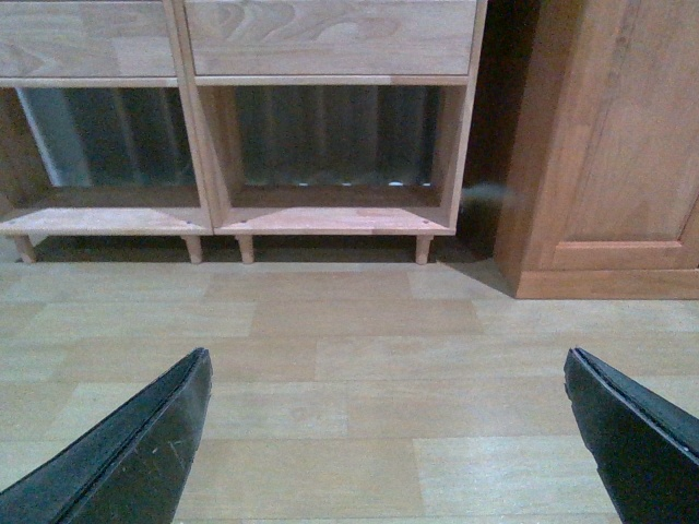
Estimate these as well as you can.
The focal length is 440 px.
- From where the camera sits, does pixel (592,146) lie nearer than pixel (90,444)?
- no
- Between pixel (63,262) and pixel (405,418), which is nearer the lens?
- pixel (405,418)
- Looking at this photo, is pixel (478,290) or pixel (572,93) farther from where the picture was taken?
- pixel (478,290)
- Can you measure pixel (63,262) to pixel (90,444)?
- 1306 millimetres
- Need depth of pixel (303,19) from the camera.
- 794 millimetres
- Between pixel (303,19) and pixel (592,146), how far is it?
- 598 millimetres
